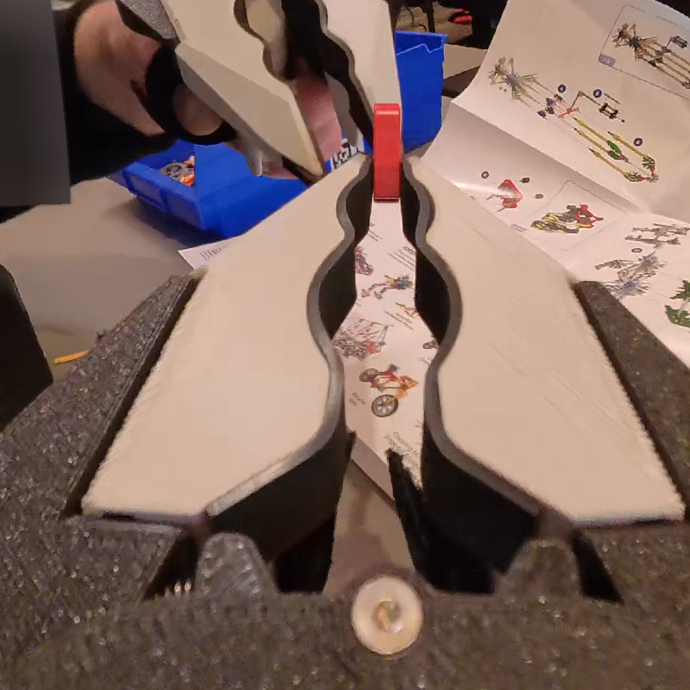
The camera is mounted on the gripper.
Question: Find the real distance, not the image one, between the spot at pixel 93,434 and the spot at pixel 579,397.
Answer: 59 mm

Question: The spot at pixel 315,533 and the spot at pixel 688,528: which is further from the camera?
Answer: the spot at pixel 315,533

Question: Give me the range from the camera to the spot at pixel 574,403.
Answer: 76 mm

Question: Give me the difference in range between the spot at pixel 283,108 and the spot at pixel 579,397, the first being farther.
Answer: 84 mm

